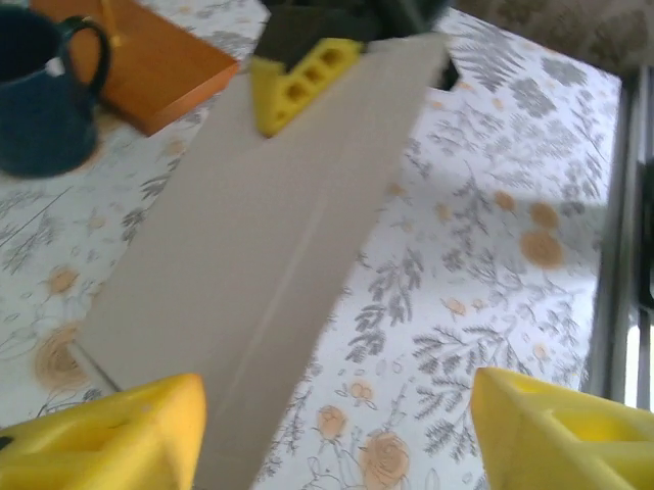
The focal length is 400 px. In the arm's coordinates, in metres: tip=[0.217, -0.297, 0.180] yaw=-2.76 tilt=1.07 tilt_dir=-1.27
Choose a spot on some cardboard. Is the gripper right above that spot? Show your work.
Cardboard: pixel (221, 291)
Going straight down, the gripper lands at: (297, 467)
Offset right in the picture ≈ -0.041 m
Offset up in the picture ≈ 0.055 m
Picture right, in the arm's axes = (cos(yaw), sin(yaw)) = (cos(-2.76), sin(-2.76)) = (-0.928, -0.372)
Picture up, in the arm's axes = (-sin(yaw), cos(yaw)) = (0.372, -0.928)
Move = offset right × picture right + offset up × picture up = -0.041 × (-0.928, -0.372) + 0.055 × (0.372, -0.928) = (0.059, -0.036) m
Target = tip + move = (0.217, -0.297) + (0.059, -0.036) = (0.276, -0.333) m
Distance to move = √(0.059² + (-0.036)²) = 0.069 m
Lined up (within 0.02 m)? 0.069 ≥ 0.02, so no
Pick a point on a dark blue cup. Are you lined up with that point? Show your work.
Dark blue cup: pixel (48, 133)
Going straight down, the gripper lands at: (297, 467)
Offset right in the picture ≈ -0.185 m
Offset up in the picture ≈ 0.196 m
Picture right, in the arm's axes = (cos(yaw), sin(yaw)) = (cos(-2.76), sin(-2.76)) = (-0.928, -0.372)
Picture up, in the arm's axes = (-sin(yaw), cos(yaw)) = (0.372, -0.928)
Move = offset right × picture right + offset up × picture up = -0.185 × (-0.928, -0.372) + 0.196 × (0.372, -0.928) = (0.245, -0.113) m
Target = tip + move = (0.217, -0.297) + (0.245, -0.113) = (0.462, -0.410) m
Distance to move = √(0.245² + (-0.113)²) = 0.270 m
Lined up (within 0.02 m)? 0.270 ≥ 0.02, so no
